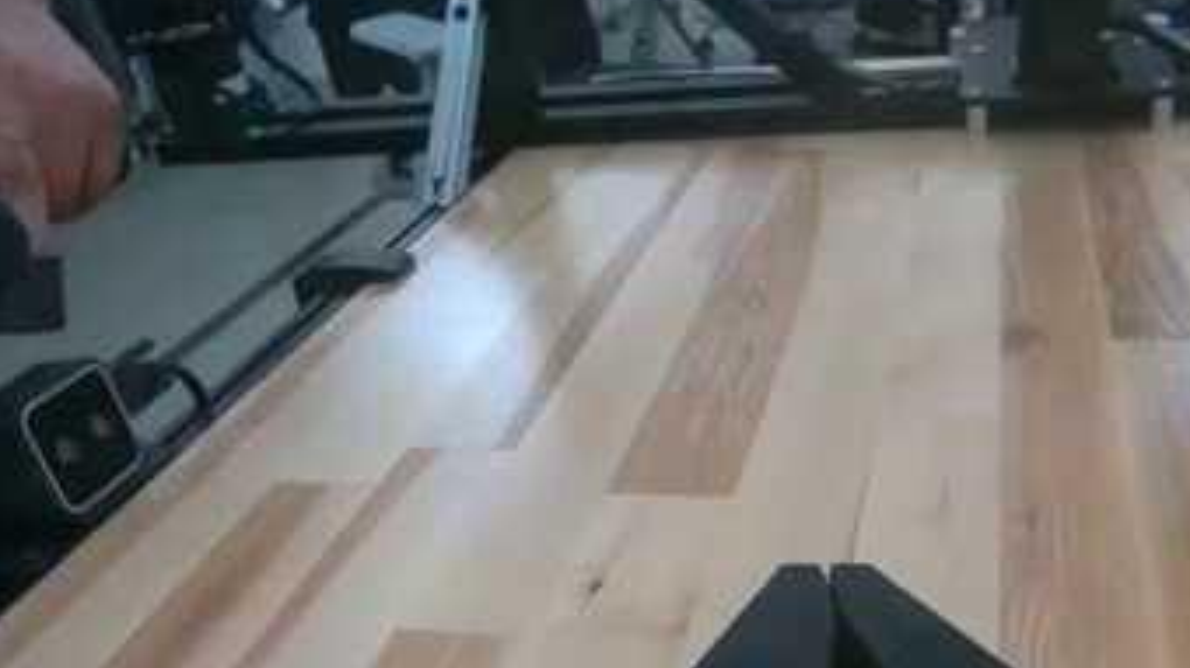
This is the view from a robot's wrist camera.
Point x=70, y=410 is 4.4 cm above the tabletop.
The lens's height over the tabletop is 21.8 cm.
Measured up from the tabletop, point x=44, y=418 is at 4.6 cm.
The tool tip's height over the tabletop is 14.6 cm.
